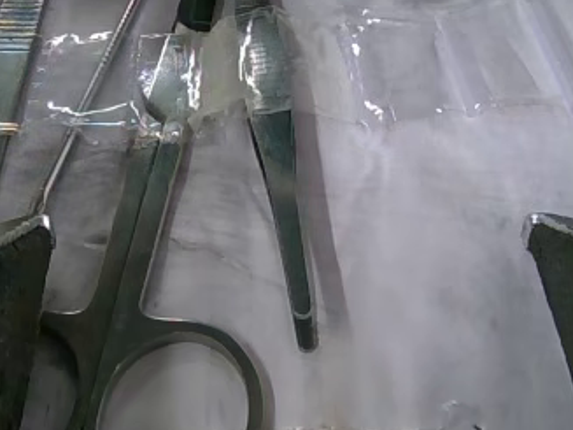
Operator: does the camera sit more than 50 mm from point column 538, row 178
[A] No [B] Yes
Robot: B
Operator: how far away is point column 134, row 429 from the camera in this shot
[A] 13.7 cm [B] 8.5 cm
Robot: B
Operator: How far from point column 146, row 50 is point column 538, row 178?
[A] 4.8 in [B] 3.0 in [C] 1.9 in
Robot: B
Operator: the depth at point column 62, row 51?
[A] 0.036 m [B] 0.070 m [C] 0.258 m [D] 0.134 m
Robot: D
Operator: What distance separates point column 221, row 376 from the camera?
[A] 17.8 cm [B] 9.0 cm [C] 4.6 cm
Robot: B
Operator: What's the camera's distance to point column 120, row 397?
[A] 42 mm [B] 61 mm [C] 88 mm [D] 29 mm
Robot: C
